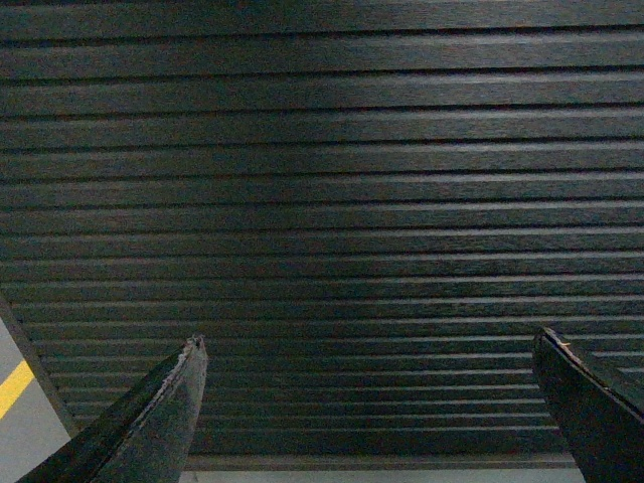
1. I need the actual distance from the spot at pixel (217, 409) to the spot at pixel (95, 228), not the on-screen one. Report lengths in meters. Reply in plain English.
Around 0.214 m.
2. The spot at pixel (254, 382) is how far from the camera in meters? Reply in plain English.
Close to 0.389 m.
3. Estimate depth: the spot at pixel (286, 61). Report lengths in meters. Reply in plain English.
It's about 0.251 m away.
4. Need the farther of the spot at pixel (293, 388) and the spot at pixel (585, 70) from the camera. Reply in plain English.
The more distant is the spot at pixel (293, 388).
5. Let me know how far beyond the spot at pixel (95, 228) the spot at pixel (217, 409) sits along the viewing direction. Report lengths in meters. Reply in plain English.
Estimated 0.097 m.
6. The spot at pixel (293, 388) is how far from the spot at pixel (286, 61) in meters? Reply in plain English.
Around 0.289 m.
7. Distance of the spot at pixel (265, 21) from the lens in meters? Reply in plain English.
It's 0.241 m away.
